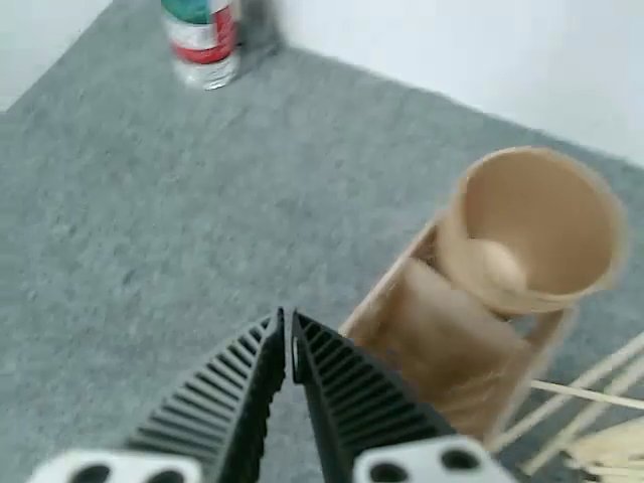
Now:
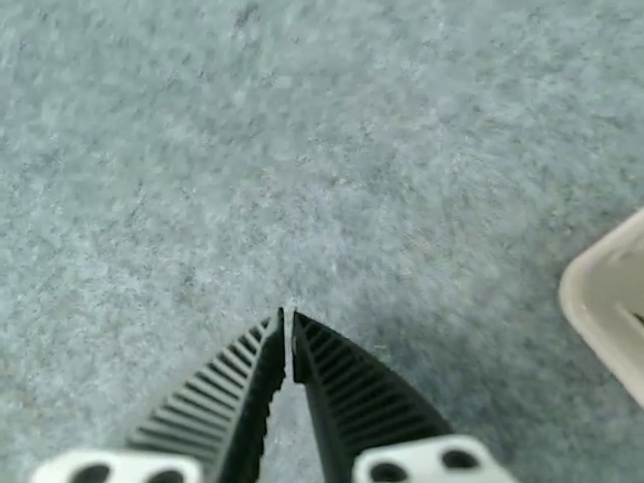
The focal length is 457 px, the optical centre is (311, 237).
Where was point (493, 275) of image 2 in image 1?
hidden
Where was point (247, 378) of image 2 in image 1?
on the gripper
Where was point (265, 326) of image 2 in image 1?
on the gripper
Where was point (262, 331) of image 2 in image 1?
on the gripper
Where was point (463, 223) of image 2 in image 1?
hidden
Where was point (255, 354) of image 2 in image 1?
on the gripper
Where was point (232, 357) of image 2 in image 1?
on the gripper
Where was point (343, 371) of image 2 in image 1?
on the gripper
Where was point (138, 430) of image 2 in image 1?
on the gripper
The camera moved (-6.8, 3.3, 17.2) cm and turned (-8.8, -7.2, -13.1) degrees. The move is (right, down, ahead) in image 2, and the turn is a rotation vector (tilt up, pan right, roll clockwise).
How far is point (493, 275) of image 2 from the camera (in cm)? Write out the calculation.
In image 1: hidden, so can't triangulate
Estimated depth ≈ 16.4 cm
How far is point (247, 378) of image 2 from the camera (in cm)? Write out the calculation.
In image 1: it moves with the camera, so can't triangulate
Estimated depth ≈ 9.8 cm
